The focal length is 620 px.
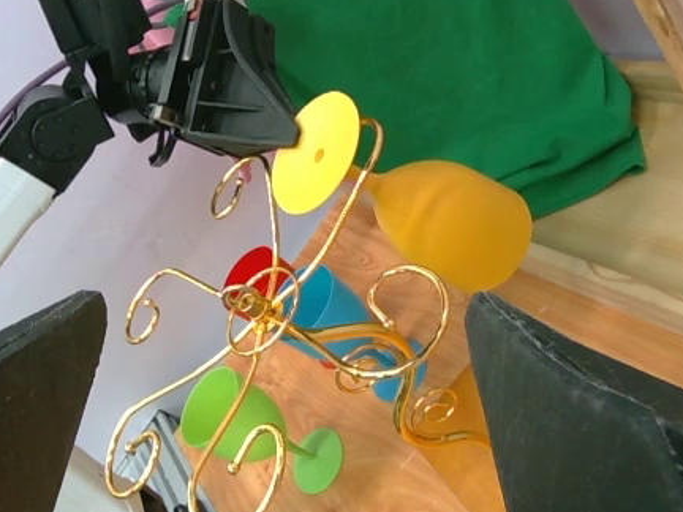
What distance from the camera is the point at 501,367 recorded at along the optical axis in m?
0.128

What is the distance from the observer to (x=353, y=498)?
0.653 m

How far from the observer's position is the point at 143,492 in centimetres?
66.4

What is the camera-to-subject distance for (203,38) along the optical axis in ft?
1.322

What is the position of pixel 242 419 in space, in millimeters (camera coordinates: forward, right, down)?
(605, -97, 160)

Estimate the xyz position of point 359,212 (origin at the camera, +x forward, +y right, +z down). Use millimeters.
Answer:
(909, 26, -65)

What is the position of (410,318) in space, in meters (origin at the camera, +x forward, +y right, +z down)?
(0.731, 0.080, 0.073)

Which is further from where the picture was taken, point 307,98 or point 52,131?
point 307,98

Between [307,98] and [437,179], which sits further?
[307,98]

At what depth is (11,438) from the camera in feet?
0.341

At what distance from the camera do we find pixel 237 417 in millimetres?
601

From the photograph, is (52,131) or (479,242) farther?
(52,131)

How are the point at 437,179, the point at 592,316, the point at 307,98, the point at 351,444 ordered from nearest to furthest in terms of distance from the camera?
the point at 437,179, the point at 592,316, the point at 307,98, the point at 351,444

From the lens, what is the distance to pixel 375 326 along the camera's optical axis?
1.304 feet

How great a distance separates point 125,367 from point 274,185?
0.663m

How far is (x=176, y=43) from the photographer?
407 millimetres

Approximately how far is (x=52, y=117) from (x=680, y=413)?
1.475 ft

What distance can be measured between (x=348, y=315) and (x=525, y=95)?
11.92 inches

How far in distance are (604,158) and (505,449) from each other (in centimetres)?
57.6

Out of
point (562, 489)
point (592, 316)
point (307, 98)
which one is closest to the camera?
point (562, 489)

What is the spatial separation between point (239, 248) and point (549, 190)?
494 millimetres

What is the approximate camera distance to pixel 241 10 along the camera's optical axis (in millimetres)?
412
